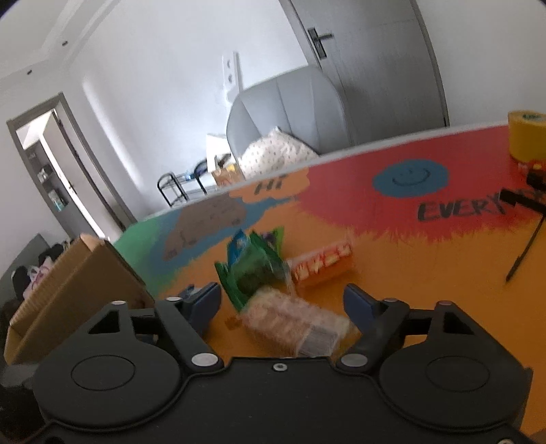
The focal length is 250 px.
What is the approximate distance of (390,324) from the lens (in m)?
0.074

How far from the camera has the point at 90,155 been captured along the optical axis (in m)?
2.188

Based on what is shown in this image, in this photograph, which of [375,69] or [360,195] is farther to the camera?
[375,69]

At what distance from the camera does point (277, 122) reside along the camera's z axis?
0.947m

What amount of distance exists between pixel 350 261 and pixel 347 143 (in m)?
0.704

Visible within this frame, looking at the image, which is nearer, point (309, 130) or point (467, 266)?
point (467, 266)

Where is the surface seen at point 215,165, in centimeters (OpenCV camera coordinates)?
(-49.1, -45.2, 184.0)

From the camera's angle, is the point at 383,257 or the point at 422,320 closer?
the point at 422,320

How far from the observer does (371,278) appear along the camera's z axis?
188 millimetres

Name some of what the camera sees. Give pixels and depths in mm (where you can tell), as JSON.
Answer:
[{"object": "box", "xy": [78, 290], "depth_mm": 185}, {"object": "green bag", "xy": [253, 270], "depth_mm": 205}, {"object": "yellow tape roll", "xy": [525, 140]}, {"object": "clear cracker pack", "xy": [293, 321]}, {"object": "orange-red snack pack", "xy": [321, 266], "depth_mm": 190}]

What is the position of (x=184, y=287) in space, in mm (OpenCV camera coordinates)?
(-113, 72, 280)

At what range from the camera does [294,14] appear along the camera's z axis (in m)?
1.276

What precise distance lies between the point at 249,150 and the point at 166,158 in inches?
69.57

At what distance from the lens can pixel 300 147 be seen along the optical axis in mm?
902

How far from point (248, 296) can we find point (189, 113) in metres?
2.133

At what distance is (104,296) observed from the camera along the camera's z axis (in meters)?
0.206

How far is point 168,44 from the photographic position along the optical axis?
1.555 m

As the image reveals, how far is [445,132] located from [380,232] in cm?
25.4
